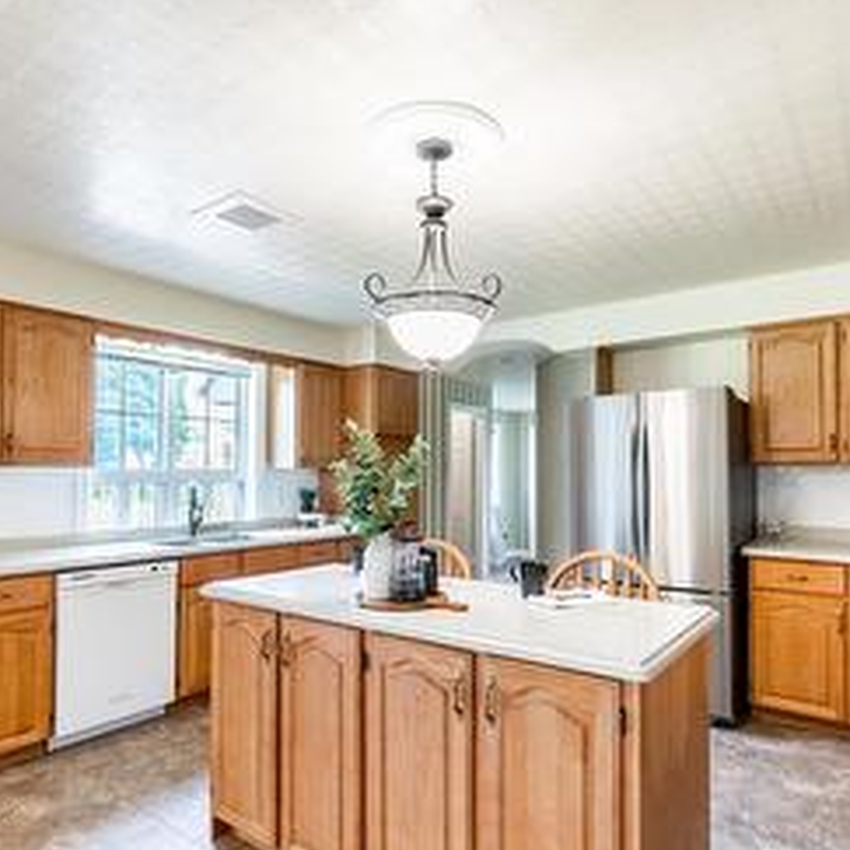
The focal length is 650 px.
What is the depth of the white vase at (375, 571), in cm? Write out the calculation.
Edges: (381, 533), (373, 602)
Physical size ≈ 22.3 cm
Size in the image = √((381 - 373)² + (602 - 533)²) = 69 px
Distance from the camera = focal length · physical size / size in the image = 650 · 22.3 / 69 = 210.1 cm
